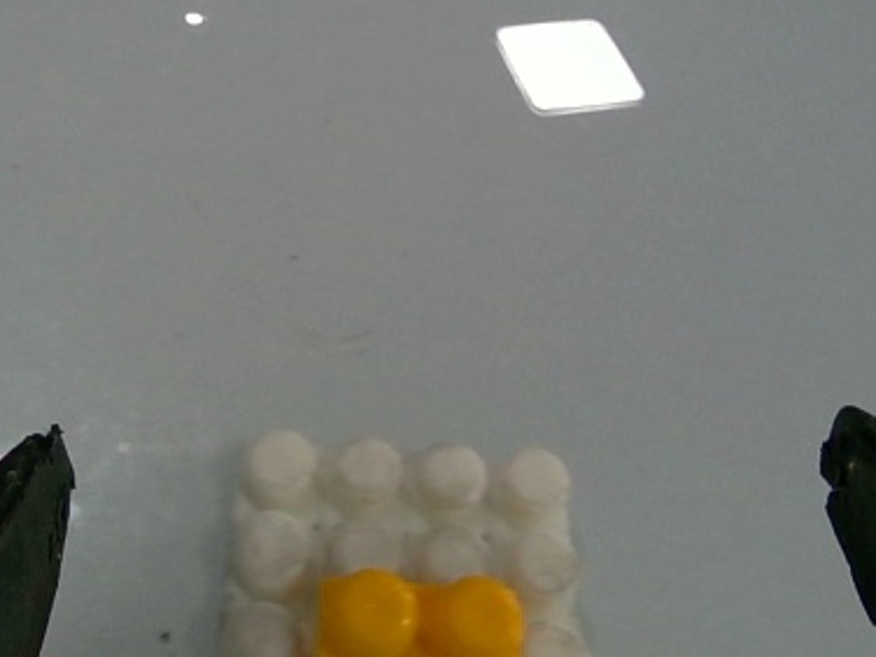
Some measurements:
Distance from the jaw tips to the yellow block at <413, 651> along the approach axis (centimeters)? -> 9.8cm
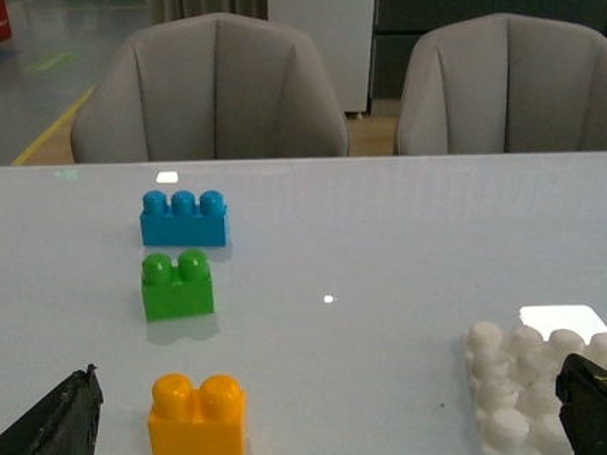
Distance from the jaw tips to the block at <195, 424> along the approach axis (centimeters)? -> 18.3cm
